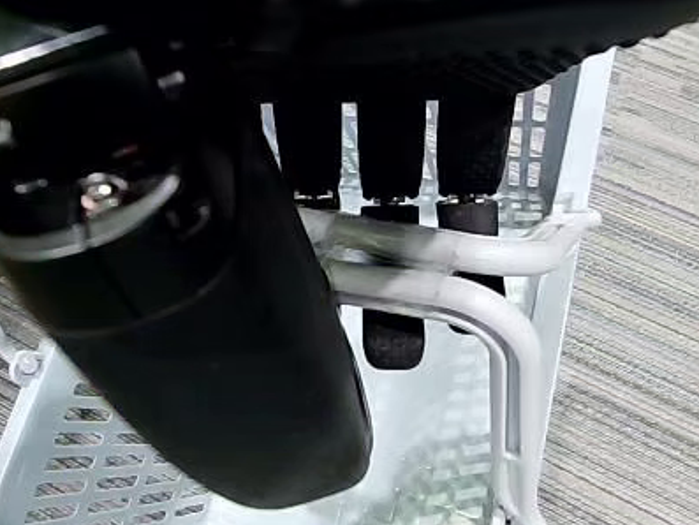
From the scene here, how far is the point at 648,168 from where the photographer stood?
2.829 ft

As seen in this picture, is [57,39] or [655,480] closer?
[57,39]

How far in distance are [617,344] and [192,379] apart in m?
0.74

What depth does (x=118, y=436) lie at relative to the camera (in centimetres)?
32.1

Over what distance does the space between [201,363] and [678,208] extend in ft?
3.04

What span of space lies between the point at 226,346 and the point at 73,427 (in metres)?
0.28

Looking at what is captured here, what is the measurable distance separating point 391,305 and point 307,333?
0.104 ft

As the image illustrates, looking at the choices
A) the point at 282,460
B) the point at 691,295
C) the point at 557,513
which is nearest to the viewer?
the point at 282,460

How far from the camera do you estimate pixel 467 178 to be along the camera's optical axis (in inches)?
4.78

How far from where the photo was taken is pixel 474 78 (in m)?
0.08

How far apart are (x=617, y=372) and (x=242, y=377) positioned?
72.1 centimetres

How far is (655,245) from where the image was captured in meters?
0.79

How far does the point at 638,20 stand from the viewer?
0.06m

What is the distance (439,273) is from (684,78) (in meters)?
1.11

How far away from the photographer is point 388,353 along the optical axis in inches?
5.18

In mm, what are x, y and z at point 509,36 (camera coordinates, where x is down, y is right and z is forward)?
(-28, 20, 65)

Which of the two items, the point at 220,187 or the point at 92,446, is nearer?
the point at 220,187

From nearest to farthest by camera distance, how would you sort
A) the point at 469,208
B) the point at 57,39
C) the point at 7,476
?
the point at 57,39 → the point at 469,208 → the point at 7,476

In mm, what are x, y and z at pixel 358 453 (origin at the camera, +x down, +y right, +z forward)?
(35, 2, 96)

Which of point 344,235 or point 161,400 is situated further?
point 344,235

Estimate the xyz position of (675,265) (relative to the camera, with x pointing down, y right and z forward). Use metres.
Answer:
(0.004, 0.472, 0.770)

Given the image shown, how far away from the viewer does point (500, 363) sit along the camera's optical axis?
12.0 centimetres

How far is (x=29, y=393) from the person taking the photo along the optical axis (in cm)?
27.4
